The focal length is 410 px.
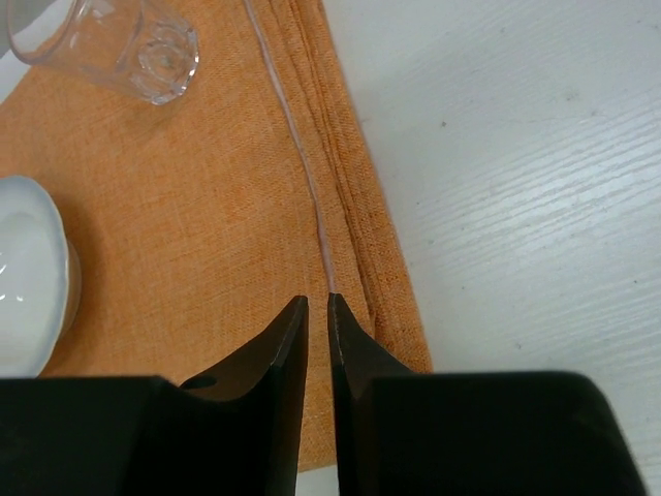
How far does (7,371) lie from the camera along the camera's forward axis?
1.036ft

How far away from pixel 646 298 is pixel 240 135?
0.780 feet

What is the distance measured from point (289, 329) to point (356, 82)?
175 mm

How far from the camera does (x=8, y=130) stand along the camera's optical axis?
393 millimetres

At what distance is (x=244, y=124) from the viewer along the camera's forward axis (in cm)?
26.7

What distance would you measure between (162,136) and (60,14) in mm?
91

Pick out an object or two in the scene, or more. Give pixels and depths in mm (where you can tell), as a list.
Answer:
- glass (124,41)
- white plate (26,269): 347 mm

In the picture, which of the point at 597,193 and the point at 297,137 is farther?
the point at 297,137

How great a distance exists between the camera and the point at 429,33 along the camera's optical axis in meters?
0.228

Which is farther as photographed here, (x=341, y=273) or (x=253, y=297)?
(x=253, y=297)

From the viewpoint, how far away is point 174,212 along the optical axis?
0.291 metres

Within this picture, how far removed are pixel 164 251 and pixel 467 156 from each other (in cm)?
21.2

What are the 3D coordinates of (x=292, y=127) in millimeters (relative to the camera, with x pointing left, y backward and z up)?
(24, -251, 76)

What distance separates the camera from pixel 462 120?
215mm

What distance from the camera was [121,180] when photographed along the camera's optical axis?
319 millimetres

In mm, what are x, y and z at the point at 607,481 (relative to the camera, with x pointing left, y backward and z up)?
(-19, -28, -16)

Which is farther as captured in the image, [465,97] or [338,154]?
[338,154]

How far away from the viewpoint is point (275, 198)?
252 millimetres
